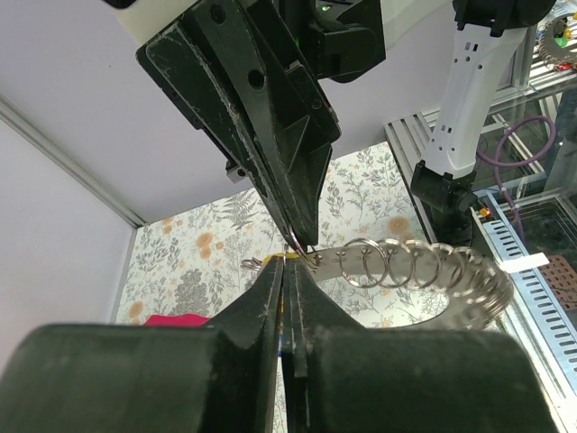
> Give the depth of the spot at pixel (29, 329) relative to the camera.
The depth is 648mm.
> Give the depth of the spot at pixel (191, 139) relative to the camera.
The depth is 829mm.
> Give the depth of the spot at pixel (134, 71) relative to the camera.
The depth is 695mm.
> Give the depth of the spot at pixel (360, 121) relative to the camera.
The depth is 829mm.
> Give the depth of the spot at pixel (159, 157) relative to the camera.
The depth is 860mm.
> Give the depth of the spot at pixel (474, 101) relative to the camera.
The depth is 442mm.
